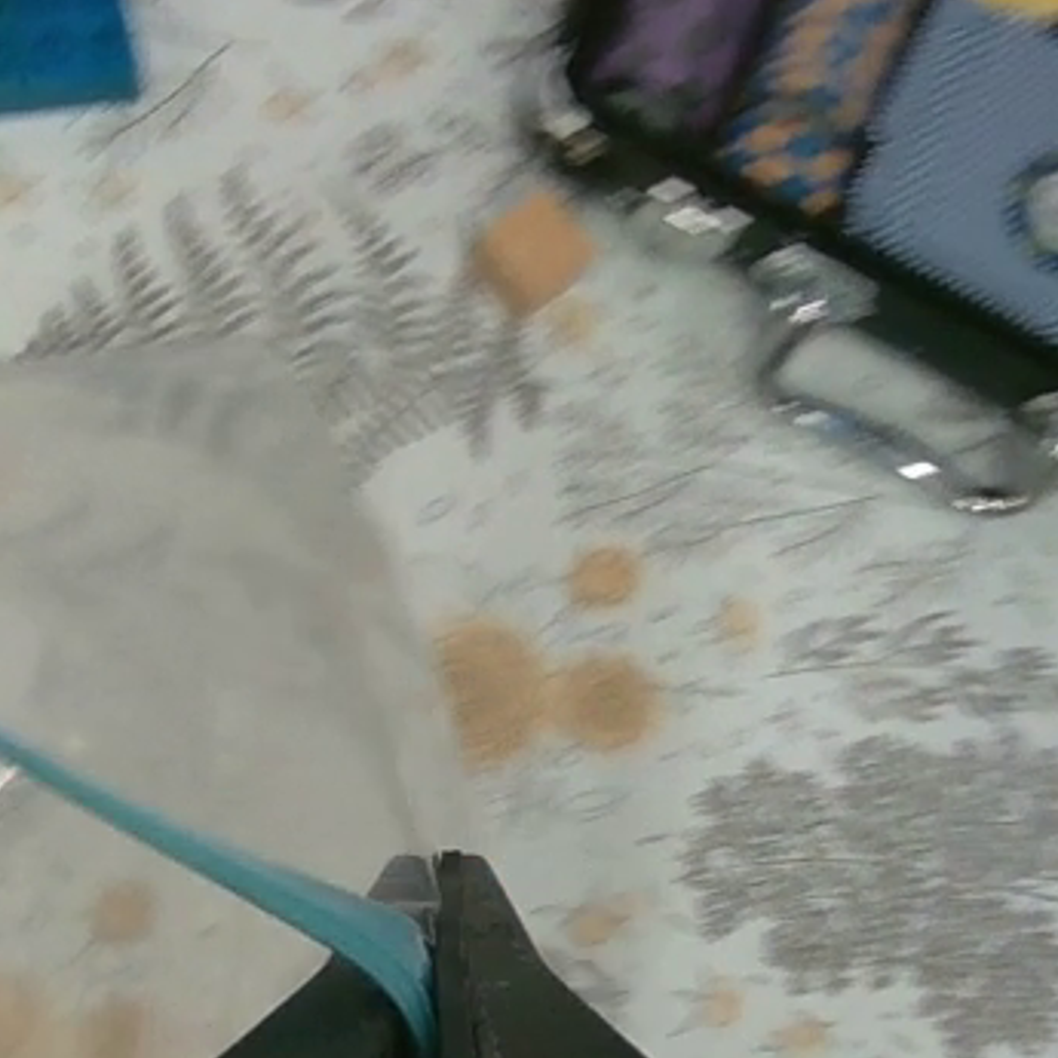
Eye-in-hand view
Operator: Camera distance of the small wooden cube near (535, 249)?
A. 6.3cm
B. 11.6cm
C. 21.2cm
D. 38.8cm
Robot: D
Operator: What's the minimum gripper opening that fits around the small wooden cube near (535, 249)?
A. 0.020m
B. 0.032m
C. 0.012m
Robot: B
